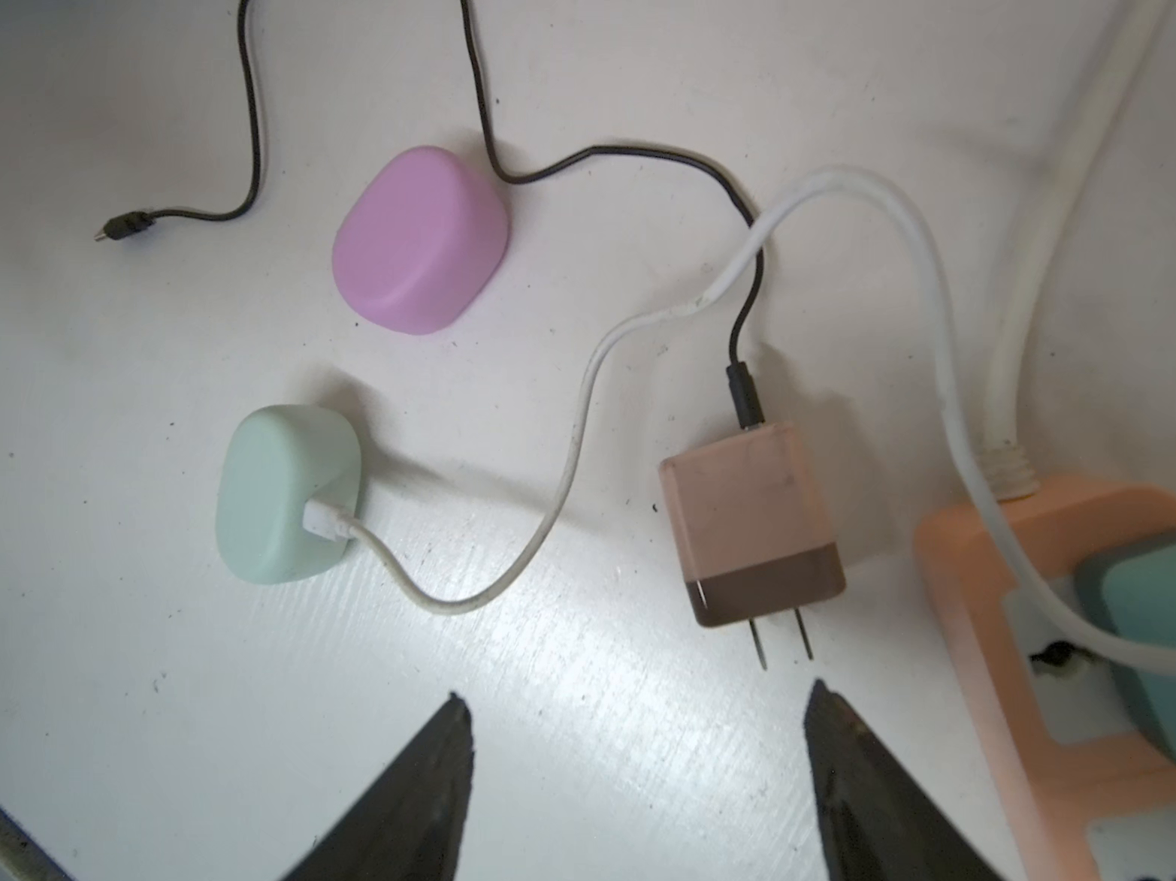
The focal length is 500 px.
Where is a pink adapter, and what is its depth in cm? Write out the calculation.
Location: (419, 245)
Edges: (364, 317), (474, 172)
Apparent size = √((474 − 364)² + (317 − 172)²) = 182 px
Real size ≈ 5.7 cm
Distance from the camera = focal length × real size ÷ apparent size = 500 × 5.7 ÷ 182 = 15.7 cm
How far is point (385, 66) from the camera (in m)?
0.19
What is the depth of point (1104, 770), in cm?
11.2
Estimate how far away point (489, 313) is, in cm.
18.0
